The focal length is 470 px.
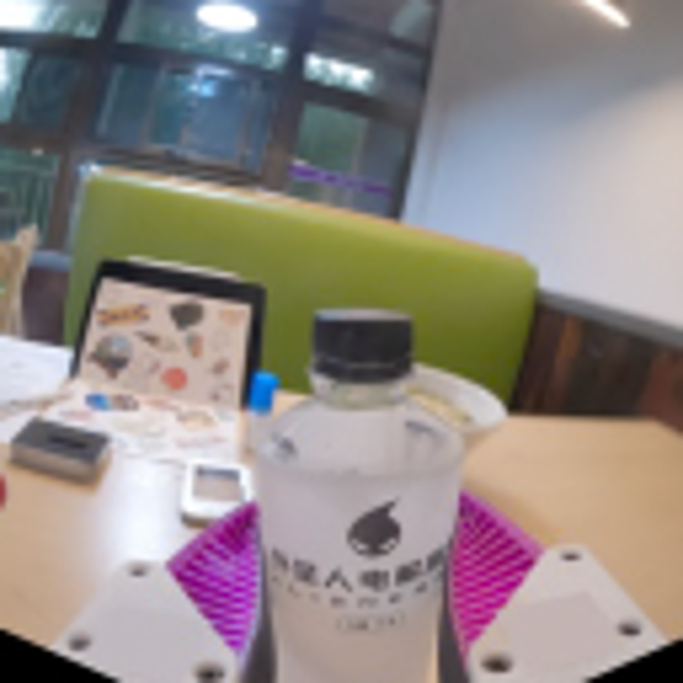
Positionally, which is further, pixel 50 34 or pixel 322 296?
pixel 50 34

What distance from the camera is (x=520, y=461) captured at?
0.58 m

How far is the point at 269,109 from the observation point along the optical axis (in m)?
2.67

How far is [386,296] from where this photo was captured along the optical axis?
1264 millimetres

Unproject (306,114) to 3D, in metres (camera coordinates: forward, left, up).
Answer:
(2.741, 0.232, 1.449)

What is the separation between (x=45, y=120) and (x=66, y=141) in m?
0.23

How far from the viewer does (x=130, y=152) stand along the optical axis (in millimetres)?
2484

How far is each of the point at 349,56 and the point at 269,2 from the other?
2.206ft

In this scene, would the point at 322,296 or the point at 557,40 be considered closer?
the point at 322,296

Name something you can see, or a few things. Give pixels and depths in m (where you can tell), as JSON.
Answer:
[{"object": "clear plastic water bottle", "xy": [360, 530]}, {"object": "light wooden table", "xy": [664, 509], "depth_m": 0.458}]

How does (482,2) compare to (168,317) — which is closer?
(168,317)

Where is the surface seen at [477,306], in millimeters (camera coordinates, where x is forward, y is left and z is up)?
(1312, -394, 98)

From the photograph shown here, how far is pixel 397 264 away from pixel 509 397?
1.802 ft

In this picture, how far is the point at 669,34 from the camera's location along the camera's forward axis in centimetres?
95.5

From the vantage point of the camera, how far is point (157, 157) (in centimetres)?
254.9

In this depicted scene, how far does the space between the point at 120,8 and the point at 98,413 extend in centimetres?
302.5

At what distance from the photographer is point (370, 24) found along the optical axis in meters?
2.67

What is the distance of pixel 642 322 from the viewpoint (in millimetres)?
950
